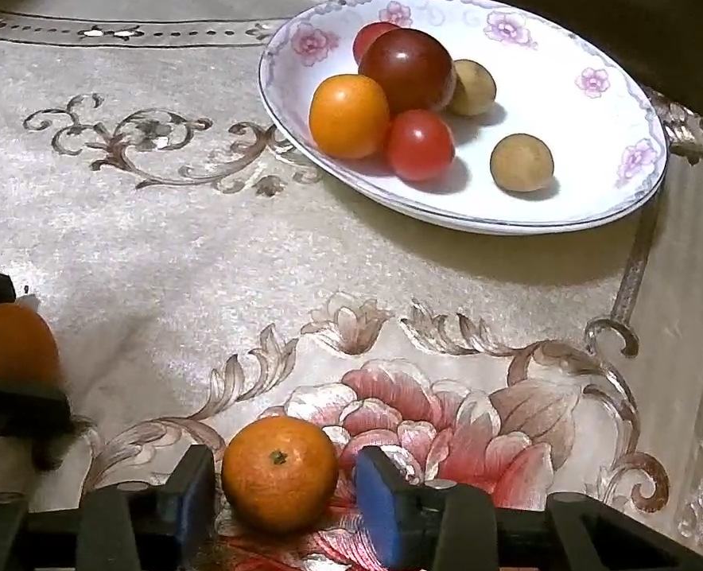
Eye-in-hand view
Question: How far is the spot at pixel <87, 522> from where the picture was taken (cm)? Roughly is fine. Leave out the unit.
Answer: 8

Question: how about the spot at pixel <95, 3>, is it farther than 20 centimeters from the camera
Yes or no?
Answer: yes

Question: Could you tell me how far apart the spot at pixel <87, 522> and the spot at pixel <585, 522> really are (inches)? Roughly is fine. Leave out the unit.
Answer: 3

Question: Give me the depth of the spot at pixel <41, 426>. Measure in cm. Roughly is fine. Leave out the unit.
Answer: 16

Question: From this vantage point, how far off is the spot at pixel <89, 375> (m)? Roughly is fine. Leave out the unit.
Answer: 0.18

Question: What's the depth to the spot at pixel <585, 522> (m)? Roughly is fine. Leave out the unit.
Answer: 0.08

